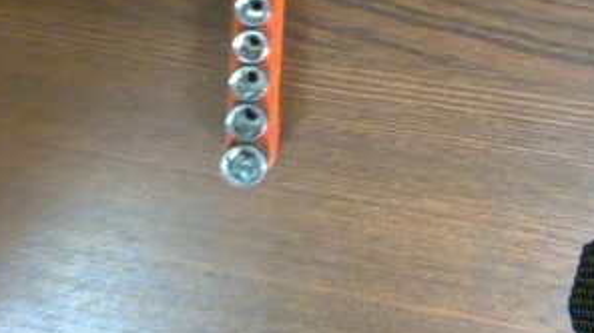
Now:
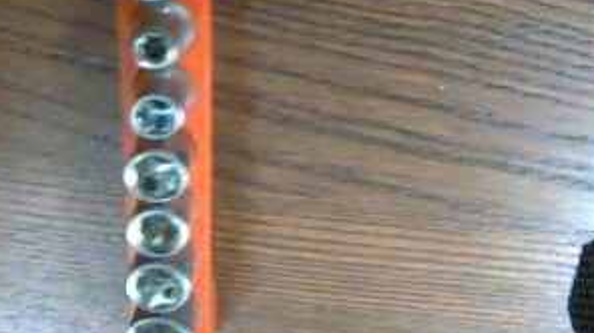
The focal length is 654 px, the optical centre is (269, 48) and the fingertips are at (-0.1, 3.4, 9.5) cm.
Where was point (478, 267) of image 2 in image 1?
[447, 104]
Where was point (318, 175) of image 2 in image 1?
[347, 35]
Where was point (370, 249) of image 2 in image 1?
[378, 88]
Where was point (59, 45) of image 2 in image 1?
out of view
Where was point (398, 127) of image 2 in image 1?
[396, 3]
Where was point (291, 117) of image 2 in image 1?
out of view
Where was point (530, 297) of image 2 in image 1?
[482, 128]
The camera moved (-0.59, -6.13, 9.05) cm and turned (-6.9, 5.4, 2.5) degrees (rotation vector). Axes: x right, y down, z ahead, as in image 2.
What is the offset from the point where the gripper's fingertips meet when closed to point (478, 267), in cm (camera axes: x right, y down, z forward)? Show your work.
Same point in image 1: (447, 104)
Lens distortion: small
Corrected for the turn = (447, 104) rotated by (6.9, -5.4, -2.5) degrees = (382, 18)
Parallax in y = 18 - 267 = -249 px
Pixels from centre = 18 - 48 = -30 px
Depth = (focal length · move down - pixels from centre · move ahead) / parallax = (654 · (-6.13) - (-30) · 9.05) / (-249) = (-4009.02 - (-271.5)) / (-249) = -3737.52 / (-249) = 15.0 cm
Right of the camera = (x - centre x) · depth / focal length = (478 - 269) · 15.0 / 654 = 4.8 cm
Down from the camera = (y - centre y) · depth / focal length = (267 - 48) · 15.0 / 654 = 5.0 cm
From the fingertips = (right, down, depth) - fingertips = (4.8, 5.0, 15.0) - (-0.1, 3.4, 9.5) = (4.9, 1.6, 5.5) cm
Between the fingers? no
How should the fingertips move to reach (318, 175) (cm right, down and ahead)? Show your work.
Same point in image 1: (347, 35)
Lens distortion: small
Corrected for the turn = (347, 35) rotated by (6.9, -5.4, -2.5) degrees = (283, -46)
Parallax in y = -46 - 175 = -221 px
Pixels from centre = -46 - 48 = -94 px
Depth = (focal length · move down - pixels from centre · move ahead) / parallax = (654 · (-6.13) - (-94) · 9.05) / (-221) = (-4009.02 - (-850.7)) / (-221) = -3158.32 / (-221) = 14.3 cm
Right of the camera = (x - centre x) · depth / focal length = (318 - 269) · 14.3 / 654 = 1.1 cm
Down from the camera = (y - centre y) · depth / focal length = (175 - 48) · 14.3 / 654 = 2.8 cm
From the fingertips = (right, down, depth) - fingertips = (1.1, 2.8, 14.3) - (-0.1, 3.4, 9.5) = (1.2, -0.6, 4.8) cm
Between the fingers? no
